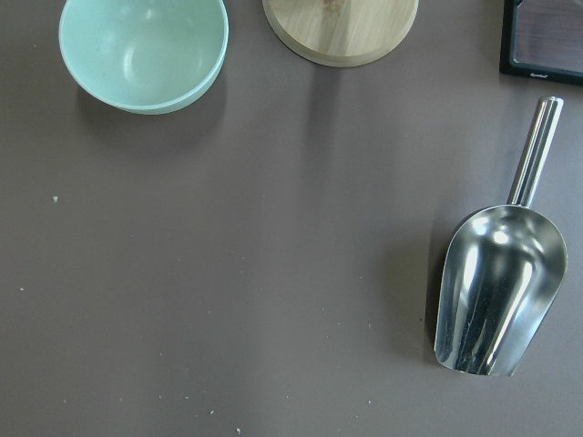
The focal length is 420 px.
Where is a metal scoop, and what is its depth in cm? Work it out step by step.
Location: (492, 290)
Edges: (466, 218), (566, 258)
Span in the image = sqrt((566 - 466)^2 + (258 - 218)^2) = 108 px
True span ≈ 8.7 cm
Depth = focal length * true span / span in the image = 420 * 8.7 / 108 = 33.8 cm
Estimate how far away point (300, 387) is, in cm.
36.1
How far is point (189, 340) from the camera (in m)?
0.362
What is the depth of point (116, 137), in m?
0.383
